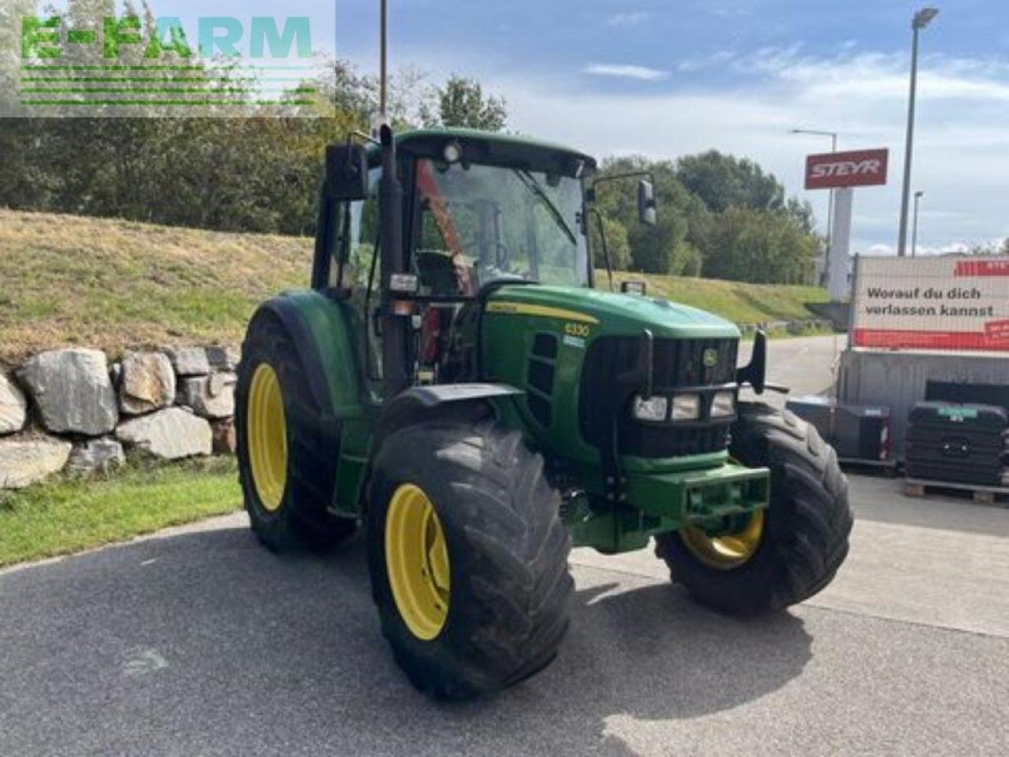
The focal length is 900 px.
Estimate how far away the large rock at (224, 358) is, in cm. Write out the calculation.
Edges: (207, 356), (239, 356)
True span ≈ 29.2 cm
Span in the image = 239 - 207 = 32 px
Depth = focal length × true span / span in the image = 900 × 29.2 / 32 = 821.2 cm
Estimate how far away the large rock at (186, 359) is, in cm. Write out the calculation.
Edges: (170, 361), (209, 361)
True span ≈ 33.2 cm
Span in the image = 209 - 170 = 39 px
Depth = focal length × true span / span in the image = 900 × 33.2 / 39 = 766.2 cm
